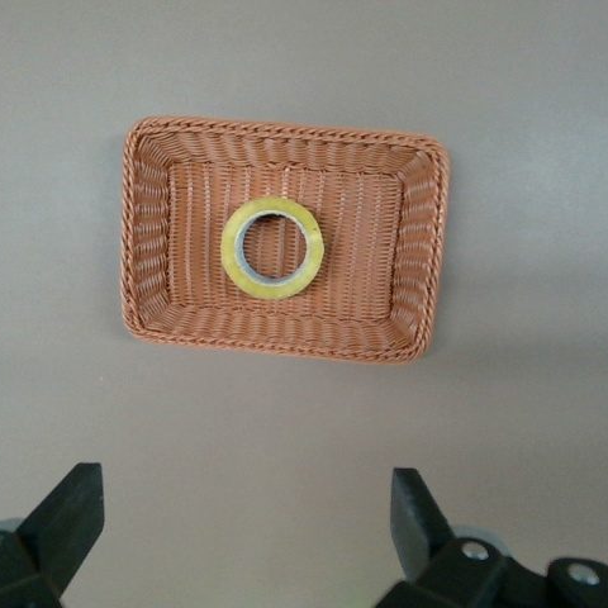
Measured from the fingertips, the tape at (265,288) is 0.393 m away.
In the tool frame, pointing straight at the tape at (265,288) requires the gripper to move up.
